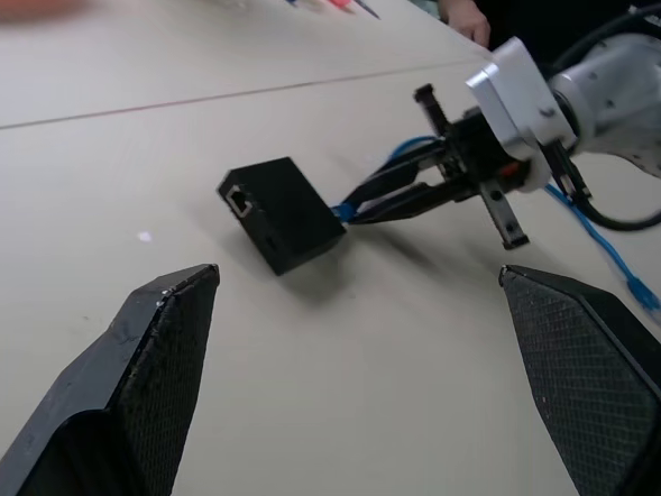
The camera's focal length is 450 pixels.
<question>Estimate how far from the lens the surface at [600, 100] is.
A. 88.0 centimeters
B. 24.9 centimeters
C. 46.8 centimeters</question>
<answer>B.</answer>
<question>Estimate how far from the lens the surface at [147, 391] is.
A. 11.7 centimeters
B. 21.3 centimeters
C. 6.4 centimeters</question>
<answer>C.</answer>
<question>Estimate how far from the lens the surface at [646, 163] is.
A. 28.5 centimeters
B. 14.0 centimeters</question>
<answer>A.</answer>
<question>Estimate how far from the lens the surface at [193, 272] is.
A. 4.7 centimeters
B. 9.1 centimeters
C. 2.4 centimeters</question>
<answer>B.</answer>
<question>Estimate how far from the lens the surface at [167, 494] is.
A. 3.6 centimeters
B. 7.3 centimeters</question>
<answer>B.</answer>
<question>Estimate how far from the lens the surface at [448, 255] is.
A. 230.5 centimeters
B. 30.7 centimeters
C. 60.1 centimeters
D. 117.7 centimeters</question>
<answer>B.</answer>
